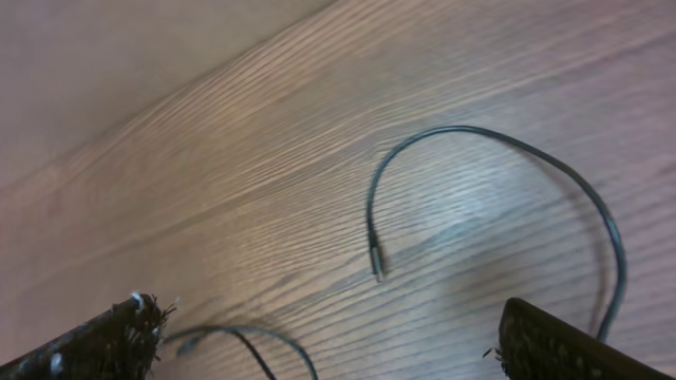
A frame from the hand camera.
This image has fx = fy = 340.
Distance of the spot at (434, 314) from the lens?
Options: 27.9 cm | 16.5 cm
27.9 cm
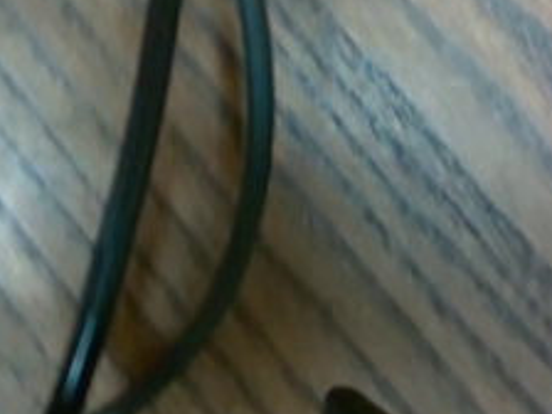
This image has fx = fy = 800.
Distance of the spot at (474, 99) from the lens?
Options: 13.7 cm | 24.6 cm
13.7 cm
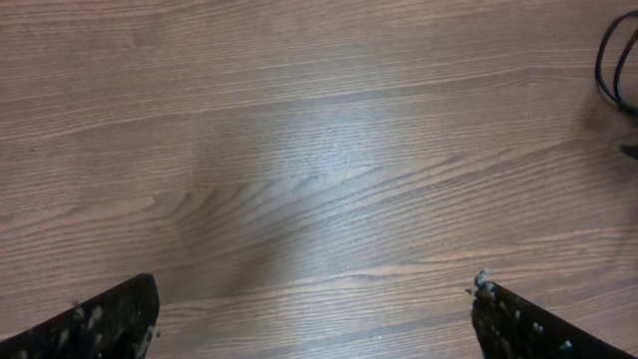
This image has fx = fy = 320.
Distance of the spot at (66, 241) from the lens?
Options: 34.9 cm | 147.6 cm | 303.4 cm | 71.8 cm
34.9 cm
